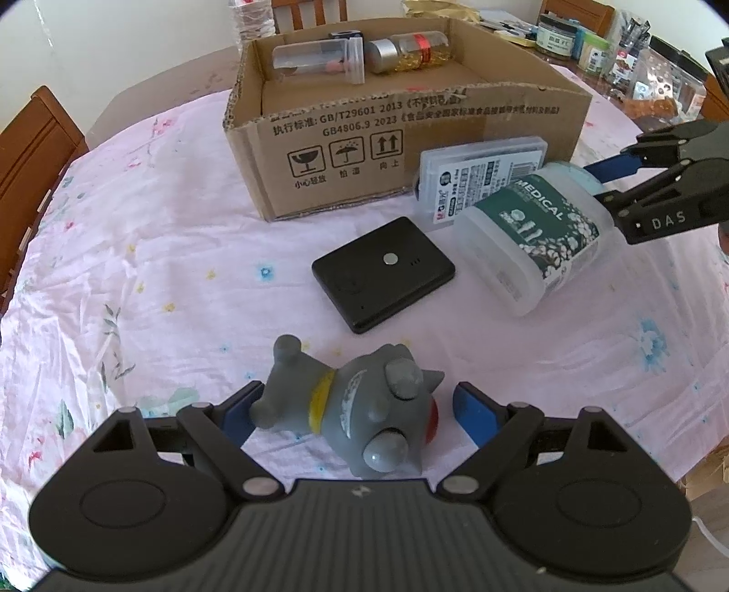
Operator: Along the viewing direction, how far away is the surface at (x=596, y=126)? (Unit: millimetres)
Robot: approx. 283 mm
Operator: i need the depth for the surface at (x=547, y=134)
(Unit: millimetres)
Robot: approx. 196 mm
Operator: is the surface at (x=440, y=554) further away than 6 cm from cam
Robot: no
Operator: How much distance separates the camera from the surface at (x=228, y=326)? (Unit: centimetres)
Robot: approx. 18.3 cm
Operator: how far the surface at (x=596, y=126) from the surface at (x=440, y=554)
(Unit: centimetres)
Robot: approx. 43.4 cm
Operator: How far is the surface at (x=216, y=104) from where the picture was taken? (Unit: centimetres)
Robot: approx. 32.4 cm
